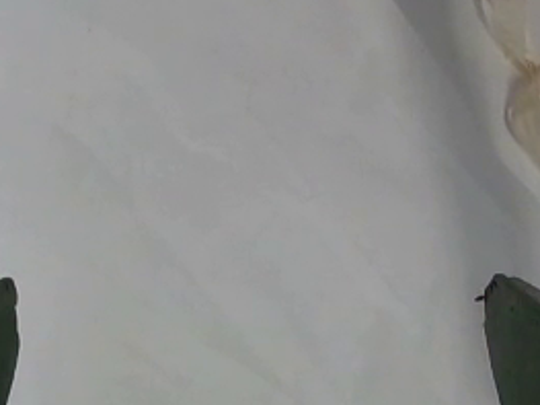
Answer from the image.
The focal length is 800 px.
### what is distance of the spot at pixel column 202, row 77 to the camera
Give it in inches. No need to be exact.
Estimated at 17 inches.

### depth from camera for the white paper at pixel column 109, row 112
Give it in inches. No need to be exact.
Somewhere near 16 inches.

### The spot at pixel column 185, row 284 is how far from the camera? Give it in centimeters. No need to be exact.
It's about 41 centimeters away.

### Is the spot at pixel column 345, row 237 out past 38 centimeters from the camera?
yes

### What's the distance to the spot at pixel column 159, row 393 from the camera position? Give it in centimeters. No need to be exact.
The depth is 38 centimeters.

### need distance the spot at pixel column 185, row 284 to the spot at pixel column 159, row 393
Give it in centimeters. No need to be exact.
I'd say 6 centimeters.

